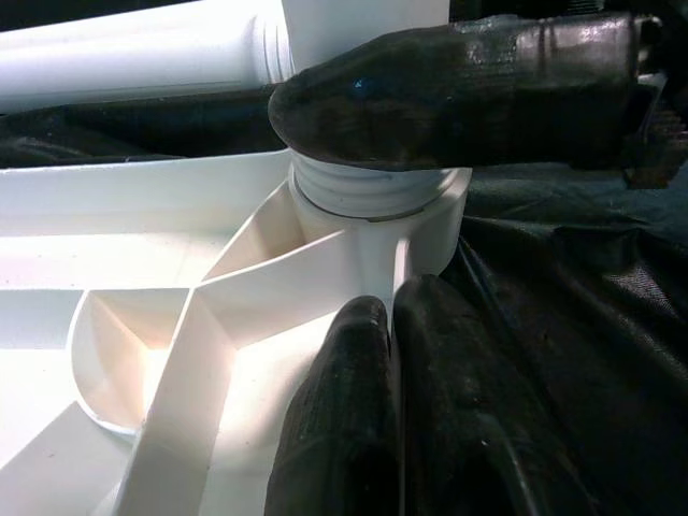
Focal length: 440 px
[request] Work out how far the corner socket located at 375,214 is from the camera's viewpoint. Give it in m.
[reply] Estimated at 0.122 m.
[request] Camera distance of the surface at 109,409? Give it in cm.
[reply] It's about 11.1 cm away.
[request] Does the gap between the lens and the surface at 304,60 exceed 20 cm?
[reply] No
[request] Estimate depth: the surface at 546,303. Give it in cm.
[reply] Around 12.2 cm.
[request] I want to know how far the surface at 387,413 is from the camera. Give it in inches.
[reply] The depth is 2.4 in.
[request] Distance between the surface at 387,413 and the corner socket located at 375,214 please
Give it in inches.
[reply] That's roughly 2.8 in.
